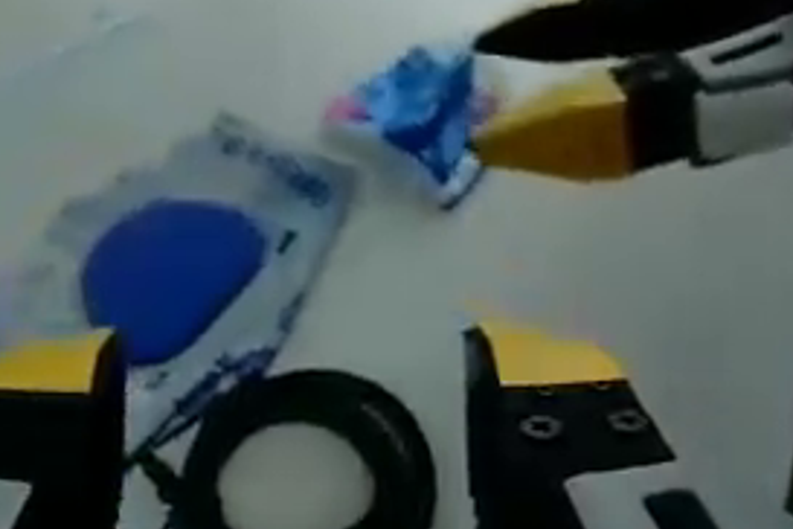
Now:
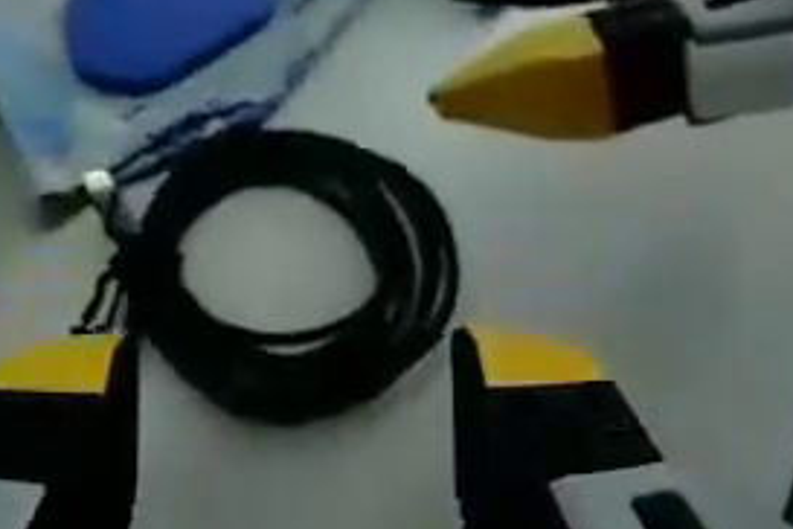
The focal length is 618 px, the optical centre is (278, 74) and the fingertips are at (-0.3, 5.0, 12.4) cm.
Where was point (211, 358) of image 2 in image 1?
out of view
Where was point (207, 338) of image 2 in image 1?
out of view
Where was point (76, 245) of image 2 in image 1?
[134, 496]
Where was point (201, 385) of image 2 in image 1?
out of view
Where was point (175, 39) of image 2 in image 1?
[182, 301]
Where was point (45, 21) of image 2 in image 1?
[65, 303]
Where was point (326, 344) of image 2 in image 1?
out of view
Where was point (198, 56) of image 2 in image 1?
[204, 315]
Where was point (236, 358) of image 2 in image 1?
out of view
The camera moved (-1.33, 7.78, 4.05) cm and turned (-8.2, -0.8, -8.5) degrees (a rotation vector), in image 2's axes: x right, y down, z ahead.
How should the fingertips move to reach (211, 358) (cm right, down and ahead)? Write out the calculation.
Match in image 1: out of view, so can't triangulate
Depth by eye ~ 16.8 cm
Right of the camera ~ -2.0 cm
Down from the camera ~ 8.3 cm
Offset = (right, down, depth) - fingertips = (-2.0, 8.3, 16.8) - (-0.3, 5.0, 12.4) = (-1.7, 3.3, 4.4) cm
Between the fingers? no
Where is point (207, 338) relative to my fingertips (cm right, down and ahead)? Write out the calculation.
Match in image 1: out of view, so can't triangulate
Depth by eye ~ 17.1 cm
Right of the camera ~ -2.1 cm
Down from the camera ~ 7.8 cm
Offset = (right, down, depth) - fingertips = (-2.1, 7.8, 17.1) - (-0.3, 5.0, 12.4) = (-1.8, 2.8, 4.7) cm
Between the fingers? no
